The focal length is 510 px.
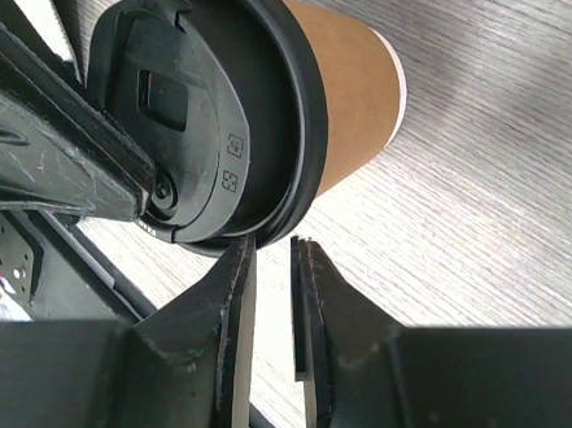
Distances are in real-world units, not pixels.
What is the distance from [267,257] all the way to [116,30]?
0.523 feet

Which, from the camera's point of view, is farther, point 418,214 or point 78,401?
point 418,214

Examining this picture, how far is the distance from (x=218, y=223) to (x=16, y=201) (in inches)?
2.29

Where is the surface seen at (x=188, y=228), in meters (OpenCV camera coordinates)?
(-0.029, 0.004, 0.150)

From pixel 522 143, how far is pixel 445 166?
0.100 ft

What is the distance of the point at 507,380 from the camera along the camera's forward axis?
3.3cm

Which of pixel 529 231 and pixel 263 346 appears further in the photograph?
pixel 263 346

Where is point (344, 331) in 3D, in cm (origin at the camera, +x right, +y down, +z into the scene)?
(0.9, 1.8, 8.1)

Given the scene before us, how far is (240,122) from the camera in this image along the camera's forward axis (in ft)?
0.407

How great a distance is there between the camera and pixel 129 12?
0.451ft

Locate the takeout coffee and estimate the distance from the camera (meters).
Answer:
[350,101], 0.152 meters

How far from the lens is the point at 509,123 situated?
18.4 cm

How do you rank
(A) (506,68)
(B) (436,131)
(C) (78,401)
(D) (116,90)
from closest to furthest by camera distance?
(C) (78,401), (D) (116,90), (A) (506,68), (B) (436,131)

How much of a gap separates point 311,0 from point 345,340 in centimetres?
18.2

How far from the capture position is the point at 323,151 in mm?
133

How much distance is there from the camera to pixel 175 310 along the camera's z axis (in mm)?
91

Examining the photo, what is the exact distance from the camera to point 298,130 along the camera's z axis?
130mm

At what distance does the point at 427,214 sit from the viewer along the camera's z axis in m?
0.214
